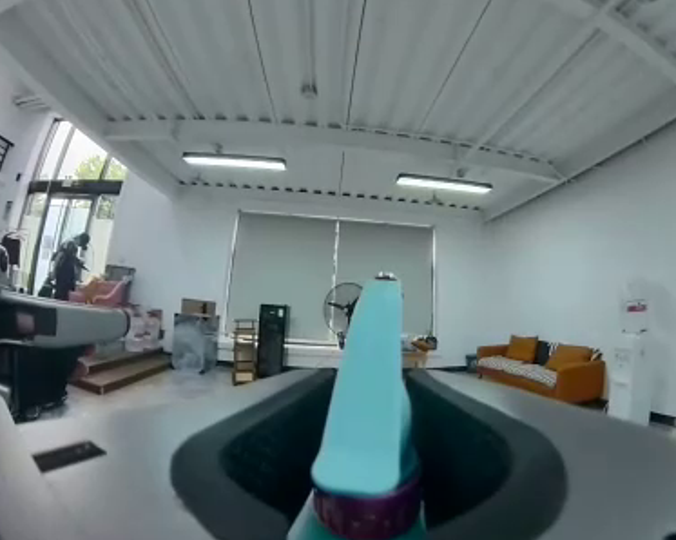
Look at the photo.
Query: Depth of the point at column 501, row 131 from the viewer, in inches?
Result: 86.6 in.
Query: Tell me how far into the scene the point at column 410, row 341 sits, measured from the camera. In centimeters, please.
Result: 417.4 cm.
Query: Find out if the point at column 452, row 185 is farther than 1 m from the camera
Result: Yep.
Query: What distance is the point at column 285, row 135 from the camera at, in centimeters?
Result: 252.7 cm.
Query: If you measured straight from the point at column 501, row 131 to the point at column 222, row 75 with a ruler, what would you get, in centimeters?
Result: 263.5 cm.
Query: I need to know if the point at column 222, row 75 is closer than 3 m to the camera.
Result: Yep.
